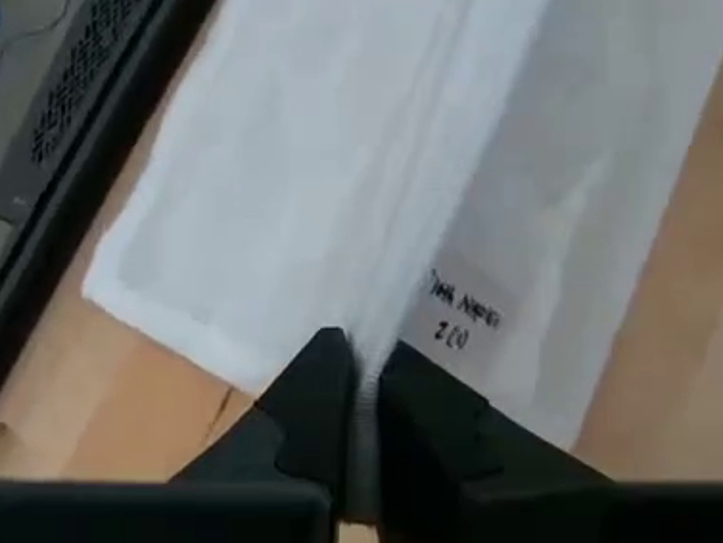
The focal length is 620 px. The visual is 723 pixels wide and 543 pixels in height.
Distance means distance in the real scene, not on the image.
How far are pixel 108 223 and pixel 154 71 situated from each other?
6.9 cm

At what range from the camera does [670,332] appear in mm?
180

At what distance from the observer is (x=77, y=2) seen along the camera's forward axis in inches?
61.59

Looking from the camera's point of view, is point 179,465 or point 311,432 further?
point 179,465

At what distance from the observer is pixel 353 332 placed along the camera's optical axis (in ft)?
0.328

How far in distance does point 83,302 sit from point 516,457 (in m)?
0.229

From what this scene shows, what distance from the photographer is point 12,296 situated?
24.5cm

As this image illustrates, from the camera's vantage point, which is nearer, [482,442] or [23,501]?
[23,501]

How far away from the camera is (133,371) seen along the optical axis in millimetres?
234

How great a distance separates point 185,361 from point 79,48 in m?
0.532

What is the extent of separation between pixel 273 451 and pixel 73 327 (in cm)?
21.7

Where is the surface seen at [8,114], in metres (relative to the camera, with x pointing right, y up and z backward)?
(-0.940, 0.419, -1.546)

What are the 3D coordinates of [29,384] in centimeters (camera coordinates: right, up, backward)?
(-14.0, -4.8, -24.9)

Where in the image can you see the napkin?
(376, 311)

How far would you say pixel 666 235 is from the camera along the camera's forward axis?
0.613 feet

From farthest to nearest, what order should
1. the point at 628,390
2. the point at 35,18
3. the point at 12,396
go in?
the point at 35,18, the point at 12,396, the point at 628,390

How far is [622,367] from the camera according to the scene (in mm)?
181

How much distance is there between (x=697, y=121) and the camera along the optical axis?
7.57 inches
